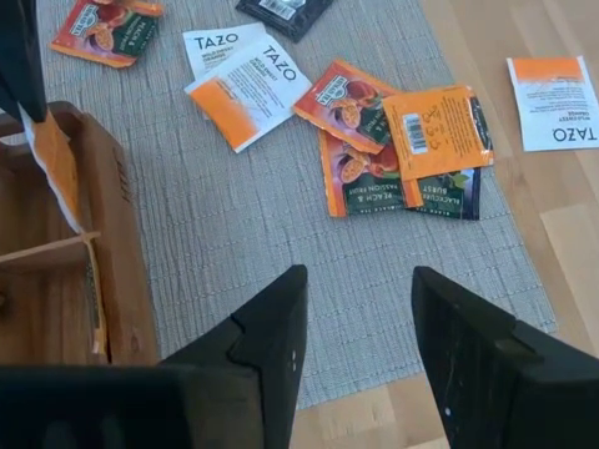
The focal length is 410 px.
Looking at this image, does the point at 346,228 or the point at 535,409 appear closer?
the point at 535,409

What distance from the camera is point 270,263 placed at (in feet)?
0.92

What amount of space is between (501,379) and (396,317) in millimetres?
209

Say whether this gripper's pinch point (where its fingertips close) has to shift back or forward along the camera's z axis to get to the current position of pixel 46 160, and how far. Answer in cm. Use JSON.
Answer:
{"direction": "forward", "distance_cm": 9.4}

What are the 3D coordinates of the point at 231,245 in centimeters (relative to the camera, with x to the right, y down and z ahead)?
(-4.7, 1.4, 28.4)

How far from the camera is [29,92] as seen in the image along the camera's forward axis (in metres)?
0.18

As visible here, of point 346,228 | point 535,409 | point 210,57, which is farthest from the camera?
point 210,57

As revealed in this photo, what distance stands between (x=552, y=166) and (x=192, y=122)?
0.904ft

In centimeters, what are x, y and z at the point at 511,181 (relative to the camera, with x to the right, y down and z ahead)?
(15.8, -3.2, 29.0)

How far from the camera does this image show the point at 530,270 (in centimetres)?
27.1

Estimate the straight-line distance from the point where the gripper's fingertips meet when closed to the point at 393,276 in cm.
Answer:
17.2

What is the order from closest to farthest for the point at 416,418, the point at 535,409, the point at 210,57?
the point at 535,409 < the point at 416,418 < the point at 210,57

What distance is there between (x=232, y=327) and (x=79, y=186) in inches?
8.59

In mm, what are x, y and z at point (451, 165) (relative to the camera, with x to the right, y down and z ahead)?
(111, -43, 288)

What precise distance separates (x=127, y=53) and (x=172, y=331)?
0.22 metres

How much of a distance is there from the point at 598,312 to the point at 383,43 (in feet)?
0.85

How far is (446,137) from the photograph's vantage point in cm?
28.9

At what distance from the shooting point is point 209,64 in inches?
12.75

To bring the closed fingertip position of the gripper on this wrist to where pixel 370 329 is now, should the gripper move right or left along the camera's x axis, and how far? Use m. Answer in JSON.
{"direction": "right", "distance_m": 0.030}

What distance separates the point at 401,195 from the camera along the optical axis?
11.13 inches

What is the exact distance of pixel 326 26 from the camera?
336 mm

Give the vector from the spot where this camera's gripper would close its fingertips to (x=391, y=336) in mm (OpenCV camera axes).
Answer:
(43, 55, 154)

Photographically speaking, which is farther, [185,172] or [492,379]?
[185,172]

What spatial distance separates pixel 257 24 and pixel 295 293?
0.31 metres

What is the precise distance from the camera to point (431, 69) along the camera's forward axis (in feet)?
1.05

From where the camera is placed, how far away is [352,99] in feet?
1.00

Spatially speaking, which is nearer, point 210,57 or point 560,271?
point 560,271
